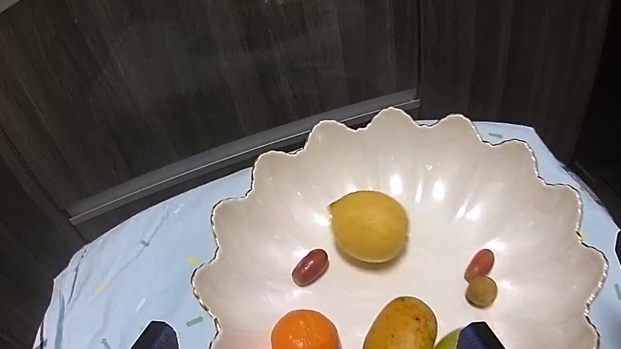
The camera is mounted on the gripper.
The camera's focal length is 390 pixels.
I want a half-size crop that excludes the part of the white scalloped bowl at pixel <467, 194>. Which half do I discard, right or left? Right.
If y coordinates were measured upward from the bottom edge of the photo, which of the yellow lemon or the orange tangerine at pixel <306, 339> would have the larger y? The yellow lemon.
If only the left half of the picture were blacked out, would the white scalloped bowl at pixel <467, 194> be mostly blacked out too? No.
